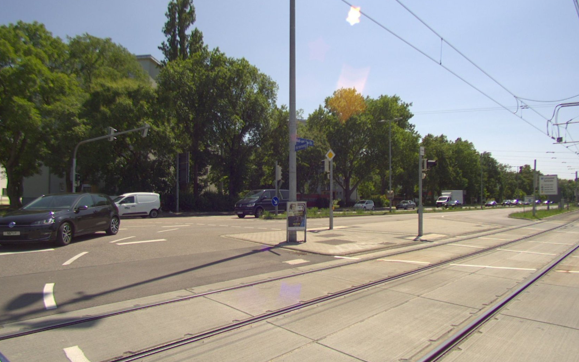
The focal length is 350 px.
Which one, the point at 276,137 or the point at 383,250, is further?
the point at 276,137

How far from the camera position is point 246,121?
125 ft

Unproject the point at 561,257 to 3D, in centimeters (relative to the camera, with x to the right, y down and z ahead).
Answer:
(702, 193, 926)

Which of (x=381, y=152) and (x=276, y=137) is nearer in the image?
(x=276, y=137)

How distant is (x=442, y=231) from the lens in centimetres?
1592

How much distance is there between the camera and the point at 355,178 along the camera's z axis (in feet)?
222

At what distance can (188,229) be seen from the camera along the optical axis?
1469 cm

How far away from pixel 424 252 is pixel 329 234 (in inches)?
179

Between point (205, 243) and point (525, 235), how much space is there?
13270mm

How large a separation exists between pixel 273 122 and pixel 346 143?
68.3ft

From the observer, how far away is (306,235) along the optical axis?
43.2 feet

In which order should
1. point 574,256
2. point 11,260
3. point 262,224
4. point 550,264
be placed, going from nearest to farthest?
point 11,260 < point 550,264 < point 574,256 < point 262,224

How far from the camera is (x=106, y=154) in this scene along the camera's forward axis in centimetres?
2999

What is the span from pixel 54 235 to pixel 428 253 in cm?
1014

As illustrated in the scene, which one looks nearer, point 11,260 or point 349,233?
point 11,260

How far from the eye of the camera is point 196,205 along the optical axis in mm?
35008

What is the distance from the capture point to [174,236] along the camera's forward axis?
11942 mm

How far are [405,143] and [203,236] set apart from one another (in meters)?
54.2

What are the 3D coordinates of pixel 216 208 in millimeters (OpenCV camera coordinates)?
(-7605, 2807, 35928)

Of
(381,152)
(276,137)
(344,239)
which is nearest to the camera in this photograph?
(344,239)

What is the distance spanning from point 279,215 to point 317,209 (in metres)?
32.6

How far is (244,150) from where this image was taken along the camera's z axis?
3927 centimetres

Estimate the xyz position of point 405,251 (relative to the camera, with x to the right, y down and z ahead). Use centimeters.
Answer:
(332, 196, 1015)
